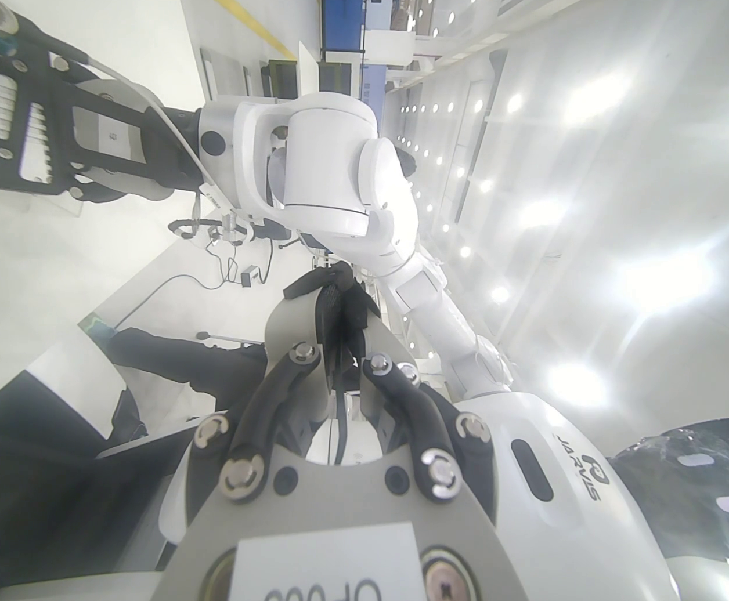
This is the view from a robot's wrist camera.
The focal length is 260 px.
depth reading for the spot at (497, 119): 4.79 m.
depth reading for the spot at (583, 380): 3.59 m.
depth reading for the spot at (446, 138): 6.08 m.
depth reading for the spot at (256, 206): 0.20 m.
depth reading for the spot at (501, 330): 4.71 m.
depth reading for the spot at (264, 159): 0.20 m.
